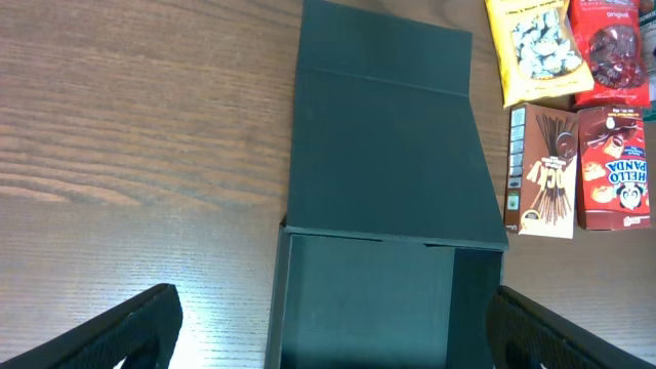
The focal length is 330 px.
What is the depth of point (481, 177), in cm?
32.9
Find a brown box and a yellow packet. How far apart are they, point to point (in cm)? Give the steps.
Brown box: pixel (540, 189), depth ~ 37.1 cm
Yellow packet: pixel (543, 66), depth ~ 38.2 cm
Difference in the image plane ~ 14.3 cm
Depth difference = 38.2 - 37.1 = 1.1 cm
Distance = sqrt(difference in the image plane**2 + depth difference**2) = sqrt(14.3**2 + 1.1**2) = 14.3 cm
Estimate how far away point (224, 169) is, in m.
0.329
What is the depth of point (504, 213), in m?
0.389
